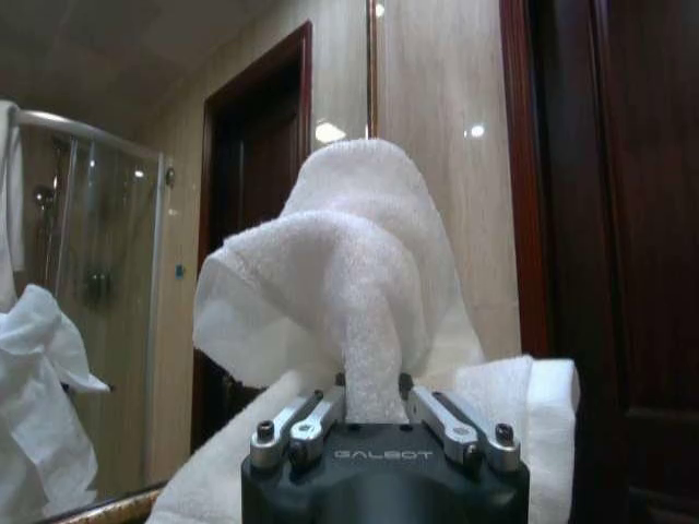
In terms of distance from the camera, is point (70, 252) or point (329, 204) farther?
point (70, 252)

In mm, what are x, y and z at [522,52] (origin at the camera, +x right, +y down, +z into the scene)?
(454, -426, 939)

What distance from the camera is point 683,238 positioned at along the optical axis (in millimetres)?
792

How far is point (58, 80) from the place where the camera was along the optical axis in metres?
2.088

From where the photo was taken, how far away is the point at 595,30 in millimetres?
933

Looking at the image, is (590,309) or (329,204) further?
(590,309)

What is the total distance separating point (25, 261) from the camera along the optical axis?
5.690ft

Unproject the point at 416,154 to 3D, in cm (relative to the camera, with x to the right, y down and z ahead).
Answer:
(20.7, -27.0, 113.9)

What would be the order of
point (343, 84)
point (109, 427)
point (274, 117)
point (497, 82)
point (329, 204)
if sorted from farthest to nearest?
point (109, 427) > point (274, 117) > point (343, 84) > point (497, 82) > point (329, 204)

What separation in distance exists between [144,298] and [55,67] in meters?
1.082

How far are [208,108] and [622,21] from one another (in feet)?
5.783

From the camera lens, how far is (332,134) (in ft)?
4.450

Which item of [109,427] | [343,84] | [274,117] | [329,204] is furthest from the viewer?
[109,427]

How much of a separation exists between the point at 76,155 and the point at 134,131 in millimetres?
648

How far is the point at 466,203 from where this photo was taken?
1026mm

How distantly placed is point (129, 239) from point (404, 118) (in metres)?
1.758

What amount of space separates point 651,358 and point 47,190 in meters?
2.477

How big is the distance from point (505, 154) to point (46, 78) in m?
2.518

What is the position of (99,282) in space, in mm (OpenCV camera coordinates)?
(-1403, 63, 1987)

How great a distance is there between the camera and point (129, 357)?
6.825 feet

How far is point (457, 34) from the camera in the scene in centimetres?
109.3

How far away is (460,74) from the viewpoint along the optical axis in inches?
42.42

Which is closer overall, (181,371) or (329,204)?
(329,204)
